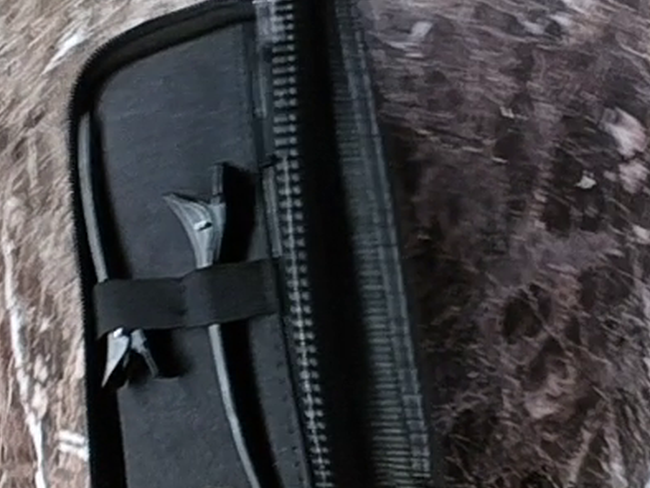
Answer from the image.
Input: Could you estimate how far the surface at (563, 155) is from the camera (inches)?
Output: 7 inches.
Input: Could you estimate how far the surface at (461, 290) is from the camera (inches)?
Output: 7 inches.
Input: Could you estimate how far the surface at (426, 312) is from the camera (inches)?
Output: 7 inches.
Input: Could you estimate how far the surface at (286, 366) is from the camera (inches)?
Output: 7 inches.
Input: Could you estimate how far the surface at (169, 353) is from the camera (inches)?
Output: 8 inches.
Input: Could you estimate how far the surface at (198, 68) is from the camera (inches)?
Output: 9 inches.
